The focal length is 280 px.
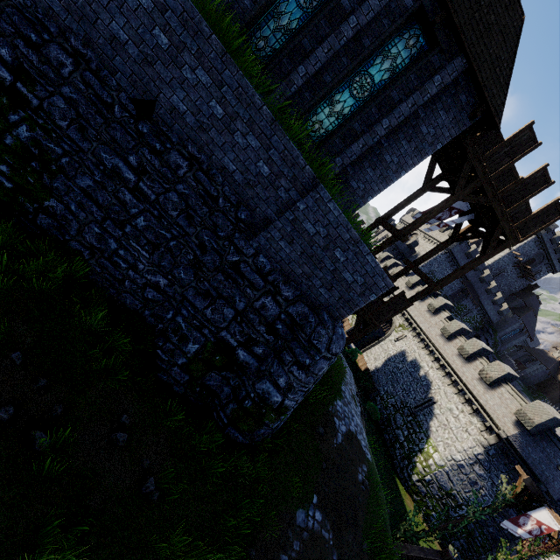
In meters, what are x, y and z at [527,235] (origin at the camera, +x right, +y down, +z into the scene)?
(12.27, -2.19, 13.90)

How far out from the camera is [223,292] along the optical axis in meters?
7.29

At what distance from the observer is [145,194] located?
6363 millimetres

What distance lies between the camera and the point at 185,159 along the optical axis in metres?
6.23

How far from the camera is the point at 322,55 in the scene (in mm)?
8836

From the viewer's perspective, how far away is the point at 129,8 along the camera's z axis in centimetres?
517

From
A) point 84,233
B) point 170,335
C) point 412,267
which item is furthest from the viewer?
point 412,267

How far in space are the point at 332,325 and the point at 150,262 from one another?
16.7ft

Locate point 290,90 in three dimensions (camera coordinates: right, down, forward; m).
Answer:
(0.36, -6.24, 9.23)

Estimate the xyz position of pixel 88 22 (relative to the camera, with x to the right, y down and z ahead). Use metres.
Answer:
(-3.58, -4.83, 5.25)

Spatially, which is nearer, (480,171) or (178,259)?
(178,259)

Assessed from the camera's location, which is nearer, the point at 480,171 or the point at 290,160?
the point at 290,160

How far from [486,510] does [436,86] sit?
18953 mm

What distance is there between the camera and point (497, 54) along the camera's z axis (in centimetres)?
945

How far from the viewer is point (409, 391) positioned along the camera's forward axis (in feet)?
88.9

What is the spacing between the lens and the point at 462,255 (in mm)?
48031

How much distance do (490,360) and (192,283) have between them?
66.6 meters

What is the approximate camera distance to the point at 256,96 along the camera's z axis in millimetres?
5797

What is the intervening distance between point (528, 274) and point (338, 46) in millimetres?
66492

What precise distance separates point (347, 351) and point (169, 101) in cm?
3119

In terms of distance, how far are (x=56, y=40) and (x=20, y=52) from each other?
726 mm

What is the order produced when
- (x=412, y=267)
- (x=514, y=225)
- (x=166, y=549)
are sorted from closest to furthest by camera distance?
(x=166, y=549) → (x=514, y=225) → (x=412, y=267)

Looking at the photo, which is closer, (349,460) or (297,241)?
(297,241)
